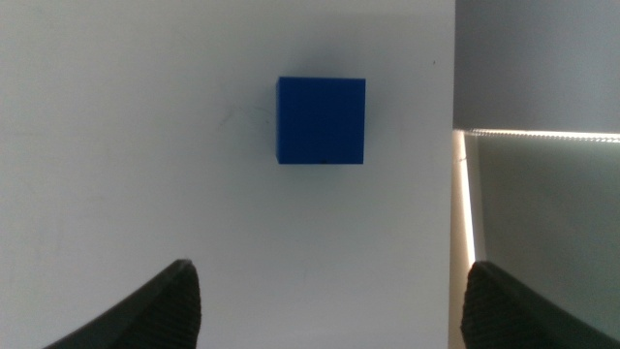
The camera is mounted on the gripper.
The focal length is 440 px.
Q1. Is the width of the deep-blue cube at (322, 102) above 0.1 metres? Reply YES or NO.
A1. NO

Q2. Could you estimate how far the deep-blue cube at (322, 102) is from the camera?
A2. Roughly 0.245 metres from the viewpoint.

